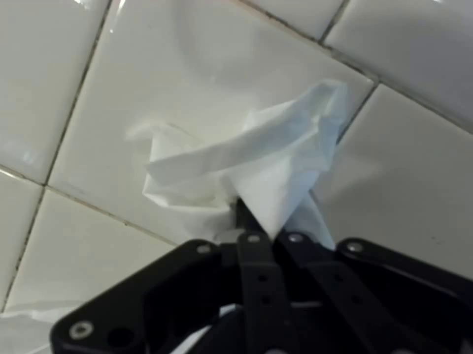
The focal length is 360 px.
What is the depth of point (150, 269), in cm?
11.0
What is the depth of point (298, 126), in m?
0.149
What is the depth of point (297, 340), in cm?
7.5
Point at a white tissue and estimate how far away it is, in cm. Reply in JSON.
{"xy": [262, 166], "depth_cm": 15.3}
